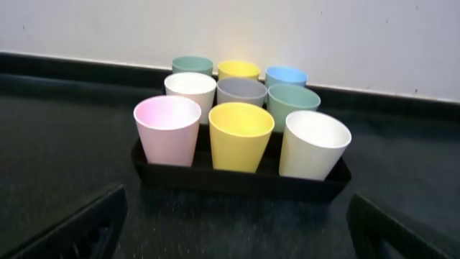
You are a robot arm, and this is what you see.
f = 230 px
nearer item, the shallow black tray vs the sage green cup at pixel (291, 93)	shallow black tray
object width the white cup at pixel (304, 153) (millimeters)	64
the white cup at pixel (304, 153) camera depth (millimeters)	252
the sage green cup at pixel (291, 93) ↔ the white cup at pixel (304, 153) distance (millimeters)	138
